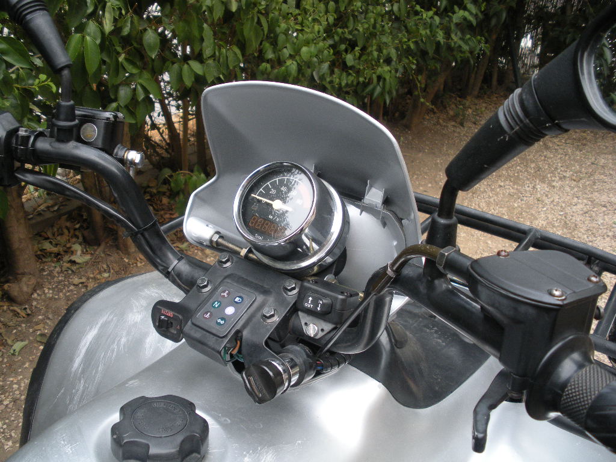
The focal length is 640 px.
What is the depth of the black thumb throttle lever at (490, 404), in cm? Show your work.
Edge pixels: (507, 371), (471, 449)
Real size ≈ 4.8 cm
Size in the image = √((507 - 471)² + (449 - 371)²) = 86 px
Distance from the camera = focal length · real size / size in the image = 640 · 4.8 / 86 = 35.7 cm
